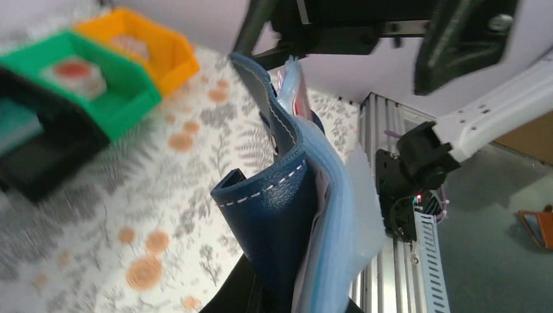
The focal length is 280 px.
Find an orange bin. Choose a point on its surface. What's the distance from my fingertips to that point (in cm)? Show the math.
Where the fingertips would meet: at (283, 257), depth ≈ 9.5 cm
Orange bin: at (135, 25), depth ≈ 54.5 cm
Forward = object depth − fingertip depth = 54.5 − 9.5 = 45.0 cm
Right of the fingertips ≈ -27.9 cm
Down from the fingertips ≈ -28.7 cm
Distance = √(forward² + right² + down²) = √(45.0² + (-27.9)² + (-28.7)²) = 60.2 cm
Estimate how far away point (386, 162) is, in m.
0.576
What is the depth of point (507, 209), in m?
0.601
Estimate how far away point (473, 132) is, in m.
0.378
